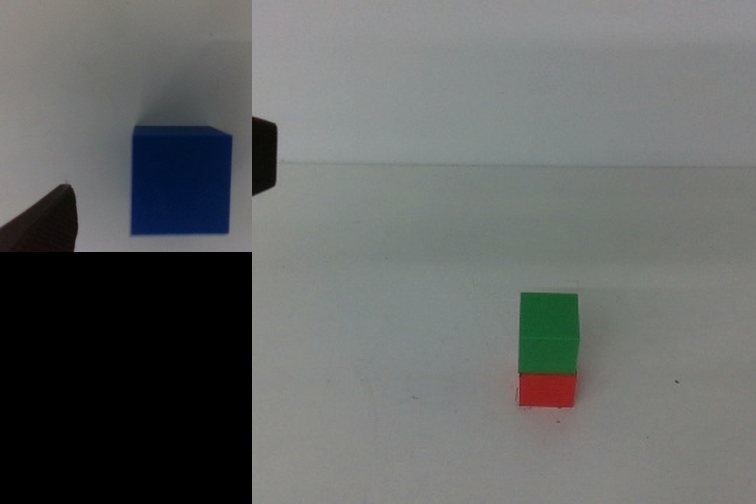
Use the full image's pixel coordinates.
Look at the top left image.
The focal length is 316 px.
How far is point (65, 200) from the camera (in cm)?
10.7
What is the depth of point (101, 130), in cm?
19.5
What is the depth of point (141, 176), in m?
0.149
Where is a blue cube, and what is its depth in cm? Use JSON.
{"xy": [181, 179], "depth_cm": 15.0}
